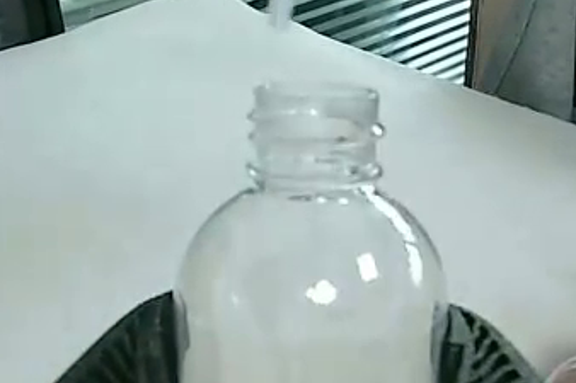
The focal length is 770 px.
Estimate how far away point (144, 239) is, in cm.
44.5
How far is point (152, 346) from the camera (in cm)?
11.7
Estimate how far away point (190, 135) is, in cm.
54.4
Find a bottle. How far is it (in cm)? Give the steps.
Location: (312, 307)
Edge pixels: (183, 344), (432, 344)
Span in the image = 432 - 183 = 249 px
Real span ≈ 4.0 cm
Depth = focal length × real span / span in the image = 770 × 4.0 / 249 = 12.4 cm
